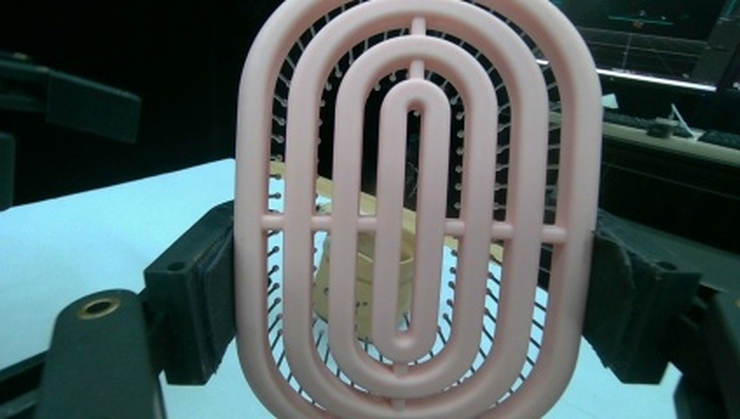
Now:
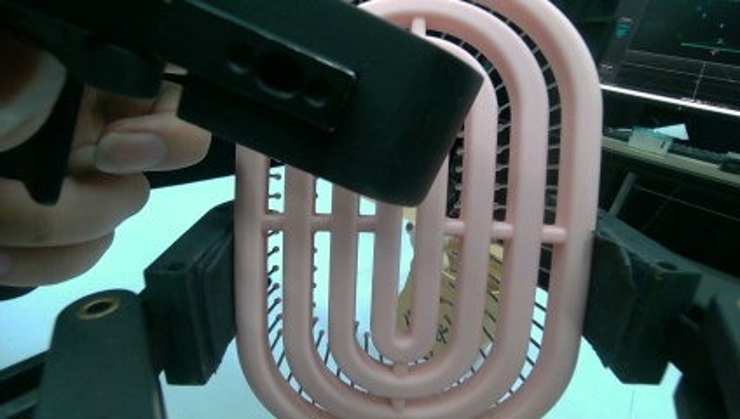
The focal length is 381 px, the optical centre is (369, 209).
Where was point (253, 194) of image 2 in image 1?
moved
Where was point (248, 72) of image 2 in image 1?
moved
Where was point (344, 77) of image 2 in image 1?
moved
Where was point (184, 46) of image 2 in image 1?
moved
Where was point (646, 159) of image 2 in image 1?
hidden
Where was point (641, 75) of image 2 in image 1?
hidden
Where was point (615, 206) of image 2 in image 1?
hidden
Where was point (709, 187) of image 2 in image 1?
[636, 151]
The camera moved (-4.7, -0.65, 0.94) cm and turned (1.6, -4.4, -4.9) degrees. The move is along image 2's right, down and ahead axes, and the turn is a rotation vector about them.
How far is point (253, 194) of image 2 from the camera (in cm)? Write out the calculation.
In image 1: it moved, so can't triangulate
Estimated depth ≈ 6.9 cm
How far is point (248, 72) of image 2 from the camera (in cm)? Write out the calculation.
In image 1: it moved, so can't triangulate
Estimated depth ≈ 4.7 cm
